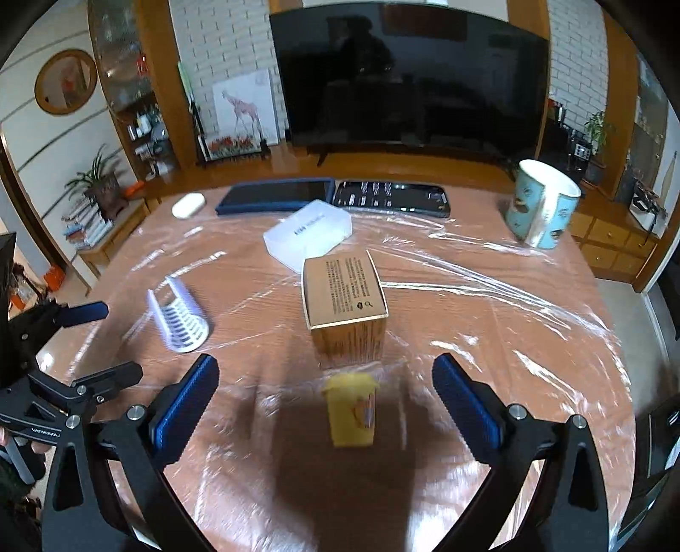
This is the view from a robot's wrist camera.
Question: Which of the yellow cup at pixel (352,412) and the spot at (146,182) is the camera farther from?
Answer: spot at (146,182)

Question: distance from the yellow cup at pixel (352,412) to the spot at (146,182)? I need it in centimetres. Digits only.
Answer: 211.5

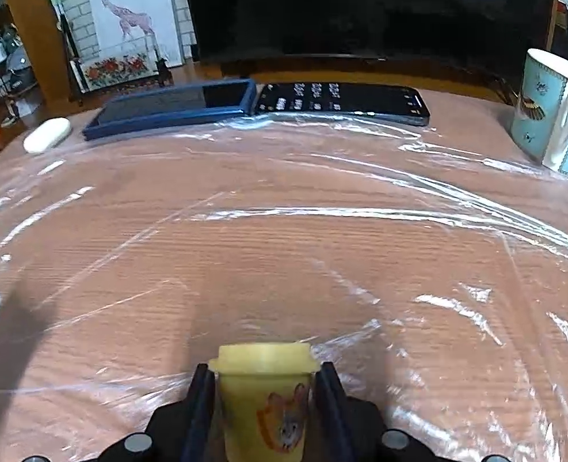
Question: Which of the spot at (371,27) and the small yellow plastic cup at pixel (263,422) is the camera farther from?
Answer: spot at (371,27)

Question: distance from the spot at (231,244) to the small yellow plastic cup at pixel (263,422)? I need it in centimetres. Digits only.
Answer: 10.7

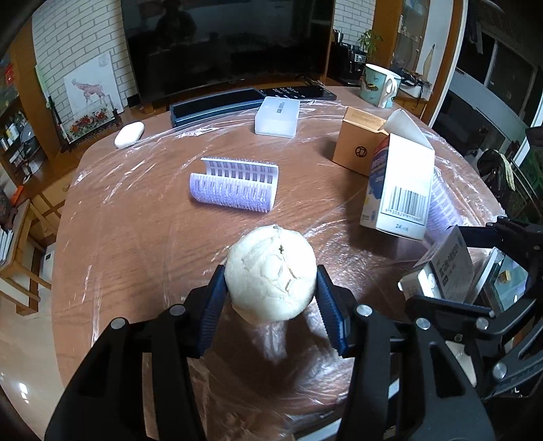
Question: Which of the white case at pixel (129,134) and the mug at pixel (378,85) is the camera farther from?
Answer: mug

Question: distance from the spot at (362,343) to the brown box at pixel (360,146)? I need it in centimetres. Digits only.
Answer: 19.3

